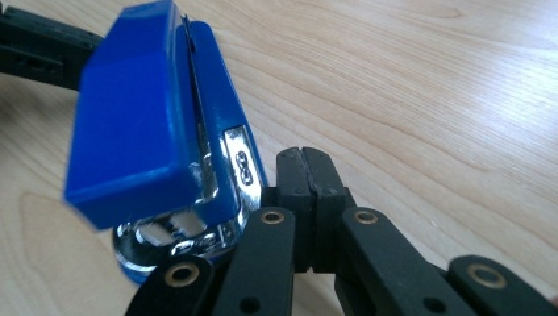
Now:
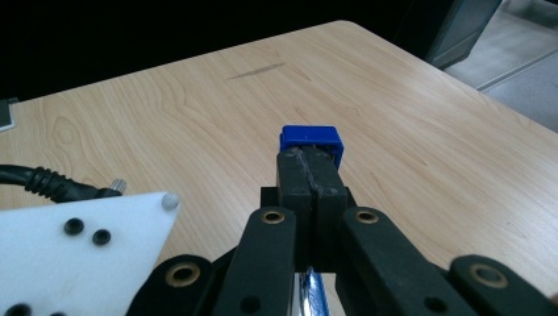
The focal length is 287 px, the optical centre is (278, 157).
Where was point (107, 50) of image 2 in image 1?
out of view
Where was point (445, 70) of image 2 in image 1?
out of view
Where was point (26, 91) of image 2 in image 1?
out of view
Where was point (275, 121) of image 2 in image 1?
out of view
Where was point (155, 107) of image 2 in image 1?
out of view
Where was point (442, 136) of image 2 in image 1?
out of view
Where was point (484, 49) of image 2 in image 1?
out of view
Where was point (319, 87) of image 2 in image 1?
out of view
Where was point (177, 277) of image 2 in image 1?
on the gripper
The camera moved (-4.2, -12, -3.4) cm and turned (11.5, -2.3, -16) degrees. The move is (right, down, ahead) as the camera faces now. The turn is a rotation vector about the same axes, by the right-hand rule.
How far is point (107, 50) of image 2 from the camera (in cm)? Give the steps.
Match in image 1: out of view, so can't triangulate
Estimated depth ≈ 45.3 cm
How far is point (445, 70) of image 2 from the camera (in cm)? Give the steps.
Match in image 1: out of view, so can't triangulate
Estimated depth ≈ 164.2 cm
